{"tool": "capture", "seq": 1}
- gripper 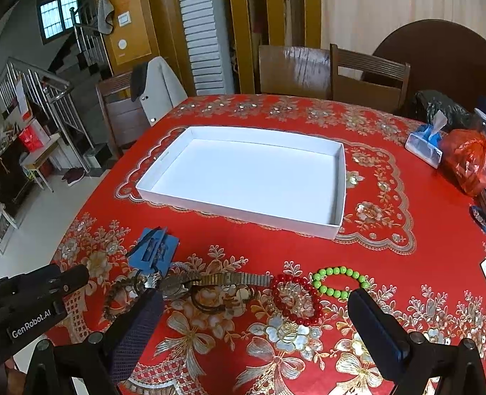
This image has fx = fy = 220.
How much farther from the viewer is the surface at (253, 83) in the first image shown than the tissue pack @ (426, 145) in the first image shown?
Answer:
About 718 mm
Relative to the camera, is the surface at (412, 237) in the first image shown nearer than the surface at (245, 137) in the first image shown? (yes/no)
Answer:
Yes
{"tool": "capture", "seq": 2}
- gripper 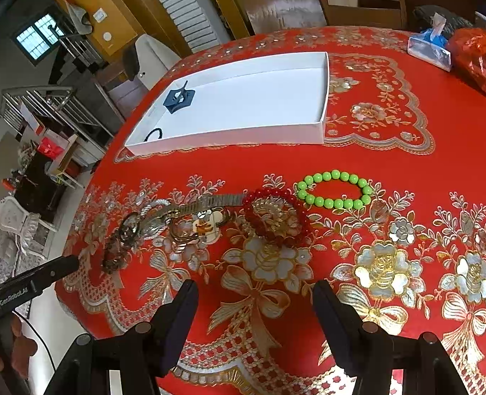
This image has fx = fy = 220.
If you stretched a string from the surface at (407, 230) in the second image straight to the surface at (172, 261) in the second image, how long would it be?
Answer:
About 241 mm
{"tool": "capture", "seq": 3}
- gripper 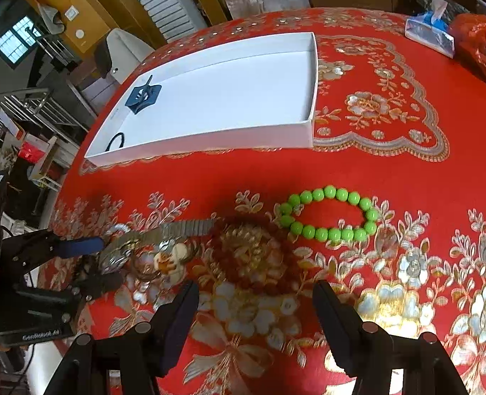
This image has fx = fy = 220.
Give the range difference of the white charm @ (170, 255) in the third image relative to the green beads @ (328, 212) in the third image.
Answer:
About 23 mm
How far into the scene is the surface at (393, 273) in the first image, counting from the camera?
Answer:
About 234 mm
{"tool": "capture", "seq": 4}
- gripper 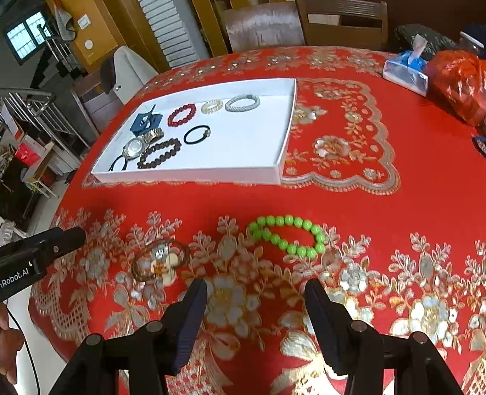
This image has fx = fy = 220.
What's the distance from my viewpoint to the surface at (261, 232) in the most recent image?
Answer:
About 211 mm
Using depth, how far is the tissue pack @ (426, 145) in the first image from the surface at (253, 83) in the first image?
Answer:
About 951 mm
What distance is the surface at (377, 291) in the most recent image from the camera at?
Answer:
About 155 mm
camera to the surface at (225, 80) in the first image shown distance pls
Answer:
About 1154 mm
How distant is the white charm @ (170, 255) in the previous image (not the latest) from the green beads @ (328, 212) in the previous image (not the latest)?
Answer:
About 134 mm
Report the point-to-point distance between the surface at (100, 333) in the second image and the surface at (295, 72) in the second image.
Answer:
About 518 mm
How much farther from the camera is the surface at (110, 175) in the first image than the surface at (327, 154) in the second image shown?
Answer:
233 mm
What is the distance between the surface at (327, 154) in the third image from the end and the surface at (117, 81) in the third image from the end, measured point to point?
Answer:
About 1160 mm
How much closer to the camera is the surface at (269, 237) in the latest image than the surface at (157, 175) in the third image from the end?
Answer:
113 mm
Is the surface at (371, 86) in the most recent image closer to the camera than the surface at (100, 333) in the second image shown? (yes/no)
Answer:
No
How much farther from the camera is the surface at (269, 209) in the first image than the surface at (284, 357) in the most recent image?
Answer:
186 mm
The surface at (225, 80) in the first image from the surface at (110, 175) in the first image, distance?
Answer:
About 961 mm
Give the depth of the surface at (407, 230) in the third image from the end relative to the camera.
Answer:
About 154 mm
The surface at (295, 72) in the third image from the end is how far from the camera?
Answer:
About 339 mm
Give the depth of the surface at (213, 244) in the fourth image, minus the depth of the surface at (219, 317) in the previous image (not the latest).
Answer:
79 mm
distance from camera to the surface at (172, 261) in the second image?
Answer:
About 227 mm
